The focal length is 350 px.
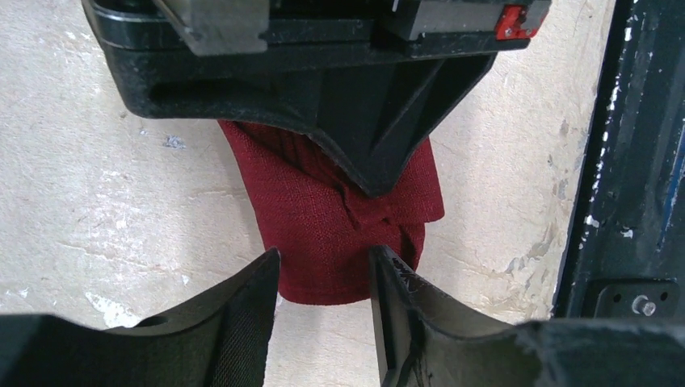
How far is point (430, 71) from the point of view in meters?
0.096

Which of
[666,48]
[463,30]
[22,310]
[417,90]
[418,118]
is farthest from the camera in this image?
[666,48]

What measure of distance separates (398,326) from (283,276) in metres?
0.060

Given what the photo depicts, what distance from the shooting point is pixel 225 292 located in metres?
0.094

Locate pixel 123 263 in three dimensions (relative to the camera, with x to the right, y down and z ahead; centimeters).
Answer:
(-10.2, 3.0, 15.5)

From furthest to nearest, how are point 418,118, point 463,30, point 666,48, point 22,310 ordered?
point 666,48 > point 22,310 > point 418,118 > point 463,30

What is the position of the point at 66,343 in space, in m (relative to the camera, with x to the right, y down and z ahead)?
(-0.028, 0.015, 0.034)

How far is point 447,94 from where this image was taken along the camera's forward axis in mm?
116

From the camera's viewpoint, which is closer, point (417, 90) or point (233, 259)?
point (417, 90)

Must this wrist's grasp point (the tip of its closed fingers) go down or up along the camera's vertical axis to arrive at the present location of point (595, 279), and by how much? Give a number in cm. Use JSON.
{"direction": "down", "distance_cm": 2.9}

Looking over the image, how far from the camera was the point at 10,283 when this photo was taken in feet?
0.479

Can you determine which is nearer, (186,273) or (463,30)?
(463,30)

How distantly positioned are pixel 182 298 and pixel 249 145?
8.5 cm

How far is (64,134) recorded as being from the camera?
0.140 meters

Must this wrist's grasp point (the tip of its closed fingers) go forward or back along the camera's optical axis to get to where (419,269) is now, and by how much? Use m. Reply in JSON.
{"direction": "forward", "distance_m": 0.046}

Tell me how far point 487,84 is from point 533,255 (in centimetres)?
10.8

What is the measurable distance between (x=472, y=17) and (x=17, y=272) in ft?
0.640

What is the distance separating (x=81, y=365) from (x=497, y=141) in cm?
19.6

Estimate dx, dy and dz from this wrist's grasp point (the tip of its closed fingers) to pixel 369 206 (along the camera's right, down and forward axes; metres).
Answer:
(0.017, -0.021, 0.002)

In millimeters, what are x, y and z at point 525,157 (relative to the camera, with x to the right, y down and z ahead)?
(101, -22, 197)

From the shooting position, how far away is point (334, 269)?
0.478ft

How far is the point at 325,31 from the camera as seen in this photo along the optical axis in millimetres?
65

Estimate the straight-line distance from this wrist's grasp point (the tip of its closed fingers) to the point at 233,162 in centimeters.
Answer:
6.1

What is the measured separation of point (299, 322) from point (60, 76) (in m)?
0.152

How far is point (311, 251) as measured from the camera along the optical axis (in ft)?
0.469

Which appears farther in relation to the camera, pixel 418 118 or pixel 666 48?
pixel 666 48

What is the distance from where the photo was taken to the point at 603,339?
0.106 feet
